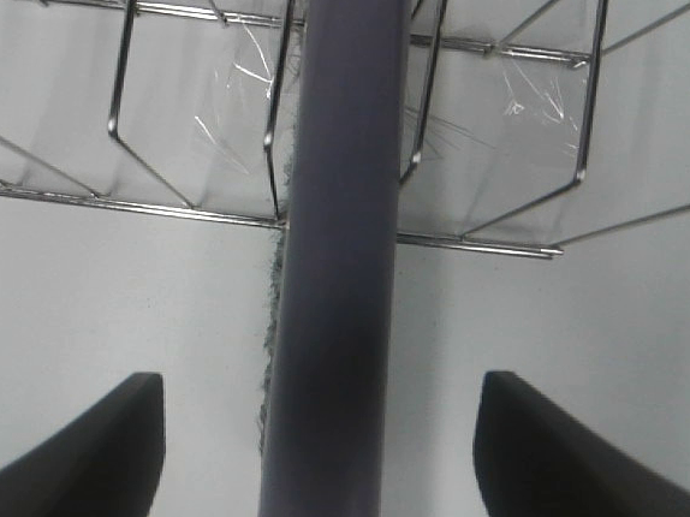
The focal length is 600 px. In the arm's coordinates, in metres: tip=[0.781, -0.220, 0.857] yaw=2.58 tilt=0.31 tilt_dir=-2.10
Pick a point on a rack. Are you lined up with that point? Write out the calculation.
Rack: at (212, 13)
Spot straight below the gripper: (320, 396)
Error right in the image ≈ -0.045 m
Error up in the image ≈ 0.125 m
Image right, in the arm's axes = (cos(yaw), sin(yaw)) = (cos(2.58), sin(2.58)) = (-0.846, 0.533)
Image up, in the arm's axes = (-sin(yaw), cos(yaw)) = (-0.533, -0.846)
Move = error right · image right + error up · image up = -0.045 · (-0.846, 0.533) + 0.125 · (-0.533, -0.846) = (-0.029, -0.130) m
Target = tip + move = (0.781, -0.220) + (-0.029, -0.130) = (0.752, -0.350) m
Length of the move = √((-0.029)² + (-0.130)²) = 0.133 m
Lined up (within 0.02 m)? 0.133 ≥ 0.02, so no
